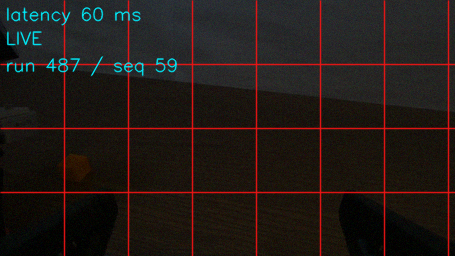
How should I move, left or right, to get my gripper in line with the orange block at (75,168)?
left

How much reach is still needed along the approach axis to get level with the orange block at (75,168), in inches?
5.8 inches

